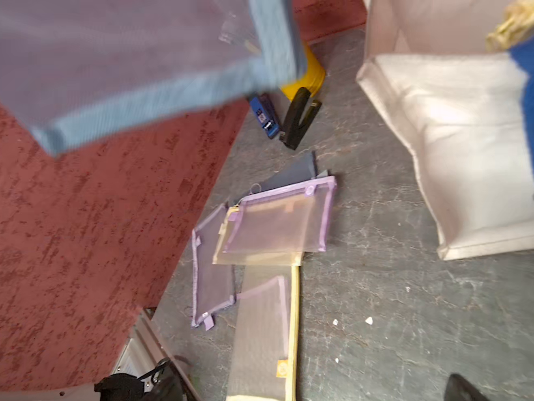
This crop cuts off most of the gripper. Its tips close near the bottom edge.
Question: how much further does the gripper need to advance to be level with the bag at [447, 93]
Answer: 9.6 cm

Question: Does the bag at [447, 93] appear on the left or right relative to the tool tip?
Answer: right

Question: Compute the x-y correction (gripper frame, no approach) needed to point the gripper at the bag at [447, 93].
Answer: right: 7.1 cm; up: 8.7 cm

